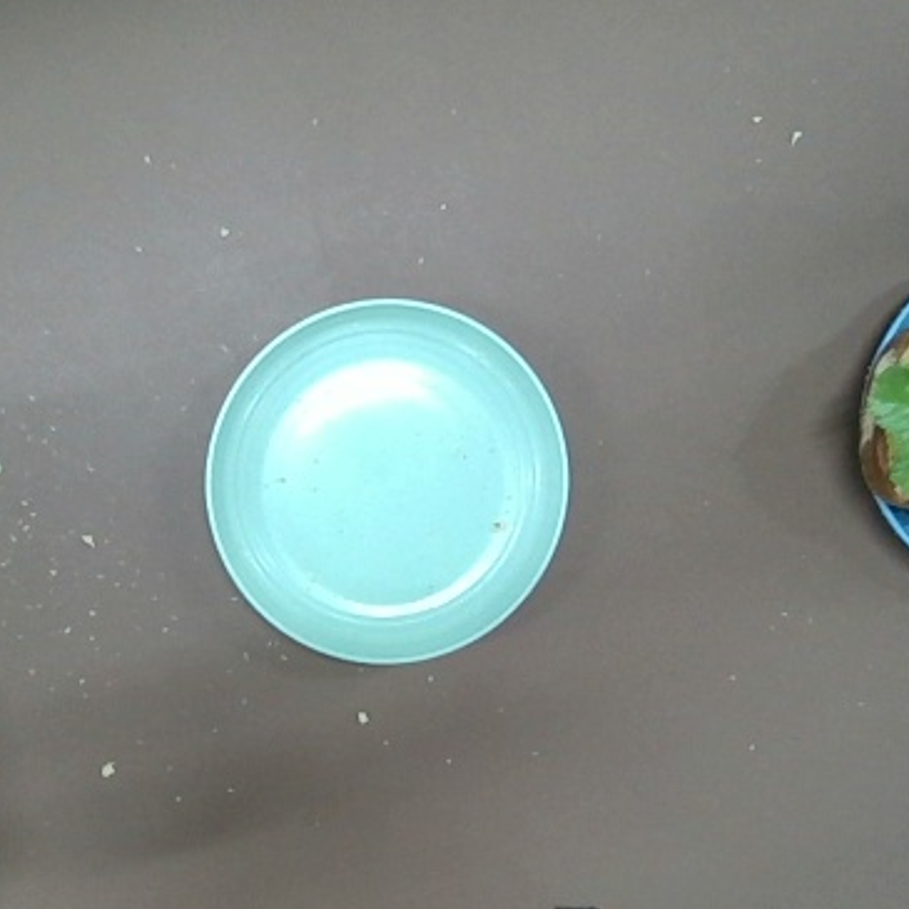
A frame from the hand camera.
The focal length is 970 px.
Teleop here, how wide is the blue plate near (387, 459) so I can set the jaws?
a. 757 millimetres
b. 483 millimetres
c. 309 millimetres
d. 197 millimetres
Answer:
d
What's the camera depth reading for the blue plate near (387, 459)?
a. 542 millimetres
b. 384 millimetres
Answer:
a
